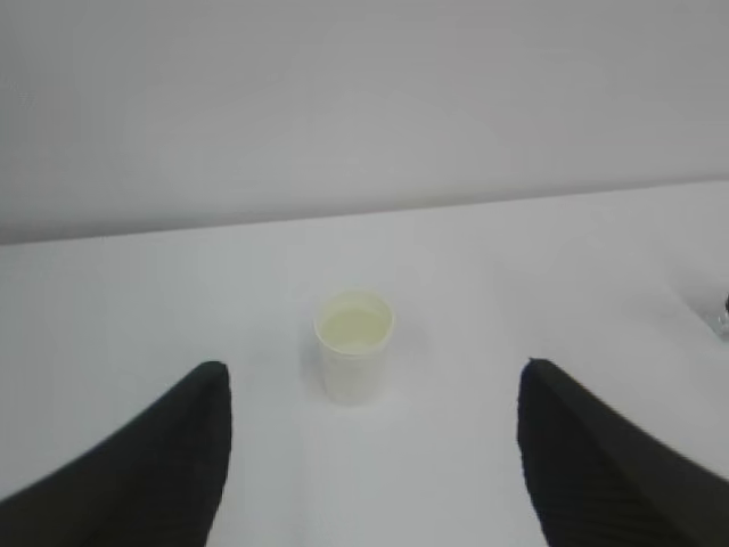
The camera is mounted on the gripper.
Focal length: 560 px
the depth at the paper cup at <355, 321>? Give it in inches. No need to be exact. 19 in
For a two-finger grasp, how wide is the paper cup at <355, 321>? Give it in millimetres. 53 mm
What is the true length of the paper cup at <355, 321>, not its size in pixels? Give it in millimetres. 97 mm
